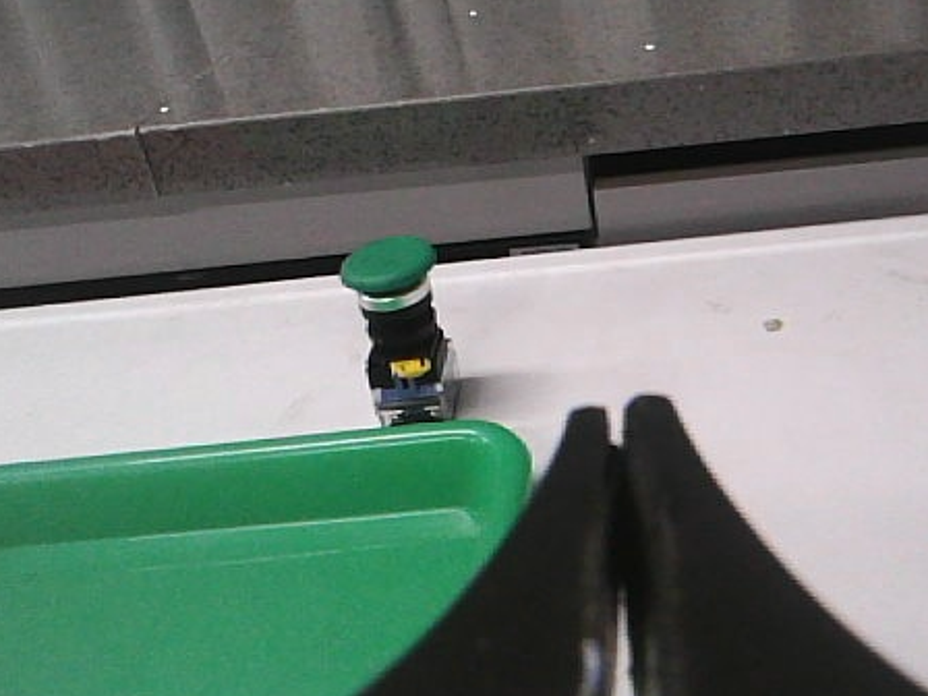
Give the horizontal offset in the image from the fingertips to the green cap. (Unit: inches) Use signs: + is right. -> -3.6
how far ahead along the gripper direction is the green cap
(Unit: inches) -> 10.6
